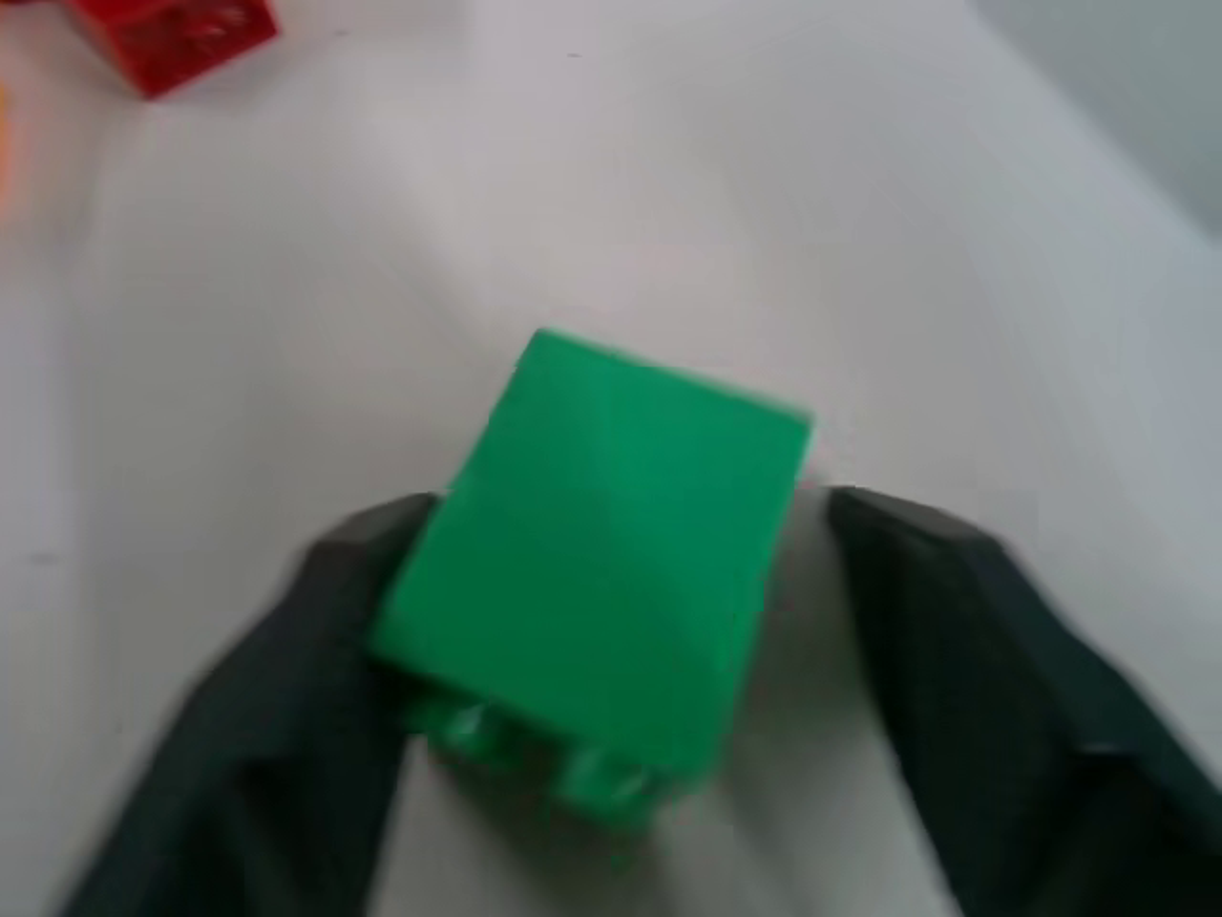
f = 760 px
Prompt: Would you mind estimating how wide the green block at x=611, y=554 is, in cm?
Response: About 3.5cm, judging by the image.

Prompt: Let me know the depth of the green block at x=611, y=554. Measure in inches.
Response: Close to 3.0in.

